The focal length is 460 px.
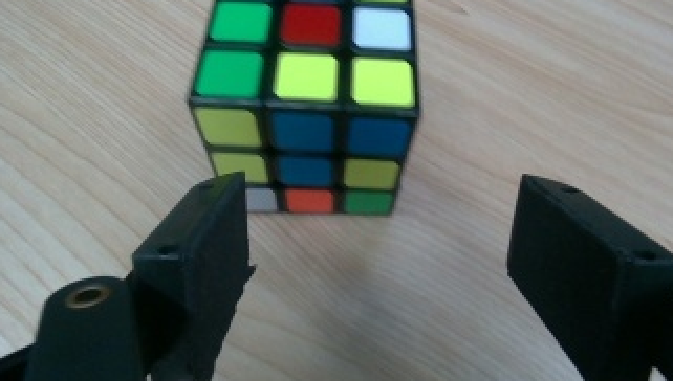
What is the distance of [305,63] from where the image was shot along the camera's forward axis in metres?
0.11

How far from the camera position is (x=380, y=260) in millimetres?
147

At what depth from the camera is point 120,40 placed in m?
0.19

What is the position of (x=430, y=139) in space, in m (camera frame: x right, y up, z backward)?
(0.035, 0.019, -0.171)

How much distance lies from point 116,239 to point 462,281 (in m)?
0.11

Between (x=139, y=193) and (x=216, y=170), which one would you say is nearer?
(x=216, y=170)

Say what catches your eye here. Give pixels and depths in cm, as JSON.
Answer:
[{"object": "scrambled colour cube", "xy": [311, 82], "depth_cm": 10.8}]

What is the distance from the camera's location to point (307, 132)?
11.3 centimetres

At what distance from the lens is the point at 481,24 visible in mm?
203

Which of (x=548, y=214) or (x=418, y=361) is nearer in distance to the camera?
(x=548, y=214)

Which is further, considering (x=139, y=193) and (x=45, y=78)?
(x=45, y=78)

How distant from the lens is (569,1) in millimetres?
213

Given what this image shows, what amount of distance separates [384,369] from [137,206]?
0.316 feet

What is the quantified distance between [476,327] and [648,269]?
7.6 centimetres

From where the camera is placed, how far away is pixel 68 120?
170 millimetres

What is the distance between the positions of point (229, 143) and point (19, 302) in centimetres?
9.3

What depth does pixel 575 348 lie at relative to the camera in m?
0.08

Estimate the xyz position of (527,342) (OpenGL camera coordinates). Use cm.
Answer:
(5.7, -4.5, -13.6)
